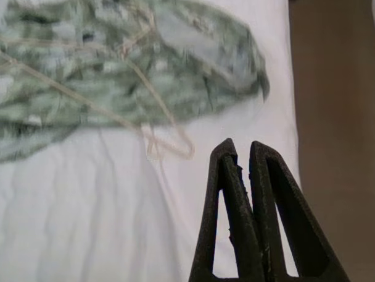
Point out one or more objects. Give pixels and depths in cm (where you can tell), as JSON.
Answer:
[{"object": "green-and-white shirt", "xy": [68, 81], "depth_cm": 66.8}, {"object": "thin cream hanger", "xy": [97, 107]}]

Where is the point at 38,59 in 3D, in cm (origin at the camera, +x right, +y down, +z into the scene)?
(-24.2, -13.2, 68.2)

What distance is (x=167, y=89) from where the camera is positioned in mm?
661

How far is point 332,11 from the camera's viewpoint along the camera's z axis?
1.532m

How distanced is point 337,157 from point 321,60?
0.386 m

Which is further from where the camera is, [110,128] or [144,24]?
[144,24]

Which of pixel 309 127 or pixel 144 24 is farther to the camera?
pixel 309 127

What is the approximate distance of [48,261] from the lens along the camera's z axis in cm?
55.7

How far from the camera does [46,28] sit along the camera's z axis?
0.708 metres

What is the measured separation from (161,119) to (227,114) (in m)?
0.108

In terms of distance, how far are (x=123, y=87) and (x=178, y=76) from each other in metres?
0.090

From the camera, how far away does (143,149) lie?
24.84 inches

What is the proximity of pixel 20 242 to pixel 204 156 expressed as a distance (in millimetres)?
292

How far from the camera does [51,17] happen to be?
72.3 centimetres

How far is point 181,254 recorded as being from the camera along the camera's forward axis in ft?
1.784

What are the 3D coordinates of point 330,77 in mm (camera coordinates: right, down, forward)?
(501, -222, 1382)

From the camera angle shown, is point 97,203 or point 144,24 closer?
point 97,203

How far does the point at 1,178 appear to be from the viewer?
622 millimetres
